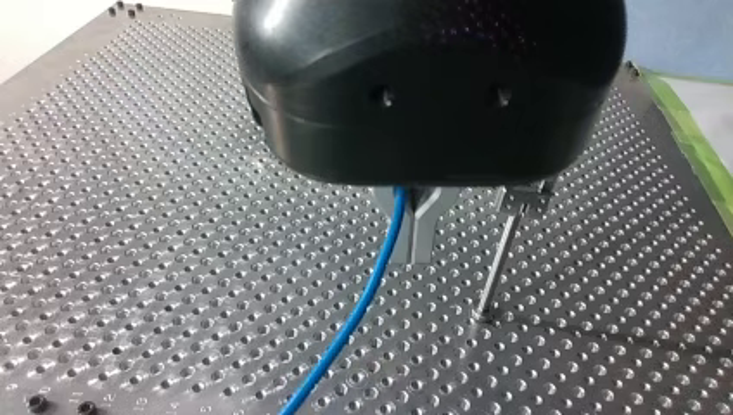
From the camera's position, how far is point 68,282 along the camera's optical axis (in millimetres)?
390

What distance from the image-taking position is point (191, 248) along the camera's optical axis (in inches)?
16.90

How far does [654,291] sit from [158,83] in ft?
1.90

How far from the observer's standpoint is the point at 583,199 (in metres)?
0.53

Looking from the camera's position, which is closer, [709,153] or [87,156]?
[87,156]

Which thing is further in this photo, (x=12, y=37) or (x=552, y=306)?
(x=12, y=37)

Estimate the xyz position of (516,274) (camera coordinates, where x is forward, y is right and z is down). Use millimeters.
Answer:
(441, 121, 42)

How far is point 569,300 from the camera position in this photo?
1.388 ft

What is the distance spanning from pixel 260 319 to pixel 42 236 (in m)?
0.20

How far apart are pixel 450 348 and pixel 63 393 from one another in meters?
0.25

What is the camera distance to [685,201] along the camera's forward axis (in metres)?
0.55

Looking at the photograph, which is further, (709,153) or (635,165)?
(709,153)

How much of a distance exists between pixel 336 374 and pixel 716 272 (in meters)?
0.35

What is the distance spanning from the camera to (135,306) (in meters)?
0.38

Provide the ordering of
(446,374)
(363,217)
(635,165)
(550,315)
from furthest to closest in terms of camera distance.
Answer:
1. (635,165)
2. (363,217)
3. (550,315)
4. (446,374)

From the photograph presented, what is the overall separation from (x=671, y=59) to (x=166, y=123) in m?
0.79

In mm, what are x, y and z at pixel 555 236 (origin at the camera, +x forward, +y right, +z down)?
(485, 169, 11)

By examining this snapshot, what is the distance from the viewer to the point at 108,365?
34.1 centimetres

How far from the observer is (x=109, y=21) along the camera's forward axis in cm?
77.0

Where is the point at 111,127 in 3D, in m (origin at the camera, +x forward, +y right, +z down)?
(0.556, -0.275, -0.102)

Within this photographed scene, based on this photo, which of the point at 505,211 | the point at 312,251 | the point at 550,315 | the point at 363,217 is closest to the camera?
the point at 505,211

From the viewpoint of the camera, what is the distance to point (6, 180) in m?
0.47

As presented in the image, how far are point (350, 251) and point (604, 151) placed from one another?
0.35 metres
